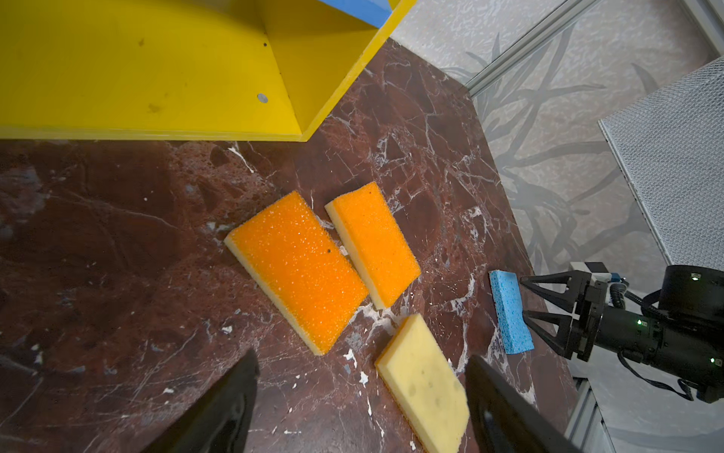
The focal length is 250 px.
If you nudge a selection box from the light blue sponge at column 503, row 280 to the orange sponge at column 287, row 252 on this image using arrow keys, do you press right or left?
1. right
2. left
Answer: 2
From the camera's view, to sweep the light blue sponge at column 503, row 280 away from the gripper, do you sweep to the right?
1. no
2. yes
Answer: 2
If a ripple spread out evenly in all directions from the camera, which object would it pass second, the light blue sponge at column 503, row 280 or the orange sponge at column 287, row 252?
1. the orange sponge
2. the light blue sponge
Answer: 2
